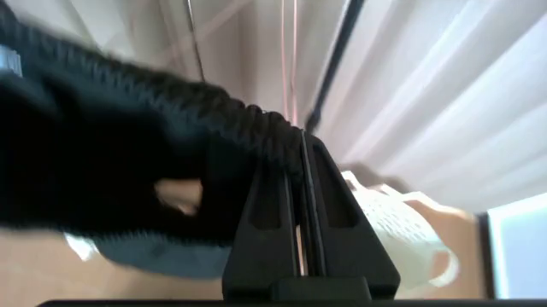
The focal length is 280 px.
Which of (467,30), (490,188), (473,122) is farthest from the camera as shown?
(490,188)

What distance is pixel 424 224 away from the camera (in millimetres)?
1078

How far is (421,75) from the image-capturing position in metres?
0.757

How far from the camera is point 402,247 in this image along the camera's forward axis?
1175 millimetres

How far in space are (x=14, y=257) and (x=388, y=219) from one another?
1.598 meters

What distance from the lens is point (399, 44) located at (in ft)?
2.298

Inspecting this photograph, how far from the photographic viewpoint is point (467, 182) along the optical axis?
116.2 centimetres

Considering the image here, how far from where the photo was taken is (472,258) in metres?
1.368

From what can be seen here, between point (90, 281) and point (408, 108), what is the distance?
140.8 centimetres

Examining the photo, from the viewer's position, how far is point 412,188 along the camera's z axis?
1320 millimetres

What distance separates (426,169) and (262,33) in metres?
0.860

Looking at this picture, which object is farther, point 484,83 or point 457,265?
point 457,265

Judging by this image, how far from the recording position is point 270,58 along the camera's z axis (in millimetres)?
846

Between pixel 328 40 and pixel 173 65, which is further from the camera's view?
pixel 173 65

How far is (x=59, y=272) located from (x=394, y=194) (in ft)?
5.125

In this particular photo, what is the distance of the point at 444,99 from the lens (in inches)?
31.59

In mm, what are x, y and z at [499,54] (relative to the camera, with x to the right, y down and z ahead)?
(527, -232, 639)

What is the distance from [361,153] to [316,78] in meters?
0.461

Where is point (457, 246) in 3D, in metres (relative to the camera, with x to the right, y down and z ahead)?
(0.933, 0.467, 1.389)

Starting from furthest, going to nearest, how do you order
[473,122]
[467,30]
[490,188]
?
[490,188]
[473,122]
[467,30]

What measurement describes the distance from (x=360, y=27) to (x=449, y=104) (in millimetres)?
364

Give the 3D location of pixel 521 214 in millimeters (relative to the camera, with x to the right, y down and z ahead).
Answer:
(1070, 259, 1183)
